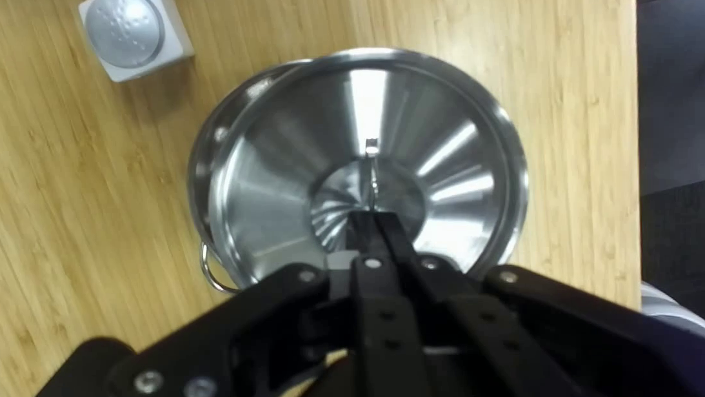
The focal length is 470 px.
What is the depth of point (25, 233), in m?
0.289
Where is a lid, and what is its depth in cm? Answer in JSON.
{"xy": [279, 210], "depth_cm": 18.1}
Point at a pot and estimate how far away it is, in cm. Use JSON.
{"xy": [200, 179], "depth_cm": 22.3}
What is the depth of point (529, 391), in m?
0.075
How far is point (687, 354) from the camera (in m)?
0.093
